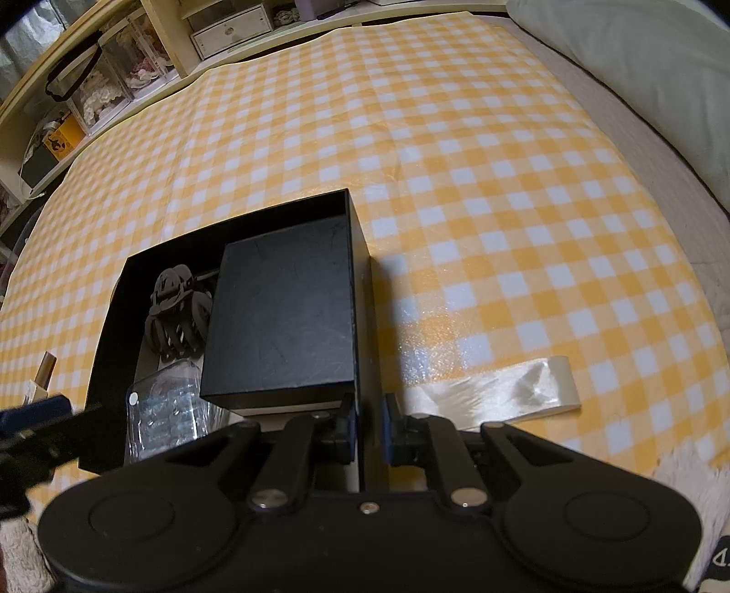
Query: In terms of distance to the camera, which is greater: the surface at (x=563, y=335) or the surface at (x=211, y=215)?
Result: The more distant is the surface at (x=211, y=215).
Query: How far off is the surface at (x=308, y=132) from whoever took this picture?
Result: Close to 13.4 inches.
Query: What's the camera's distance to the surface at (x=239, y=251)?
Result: Roughly 8.5 inches.
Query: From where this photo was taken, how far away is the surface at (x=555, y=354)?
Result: Its depth is about 7.4 inches.
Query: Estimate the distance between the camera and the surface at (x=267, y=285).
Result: The camera is 7.7 inches from the surface at (x=267, y=285).
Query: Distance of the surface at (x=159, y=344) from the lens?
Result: It's roughly 9.2 inches from the lens.
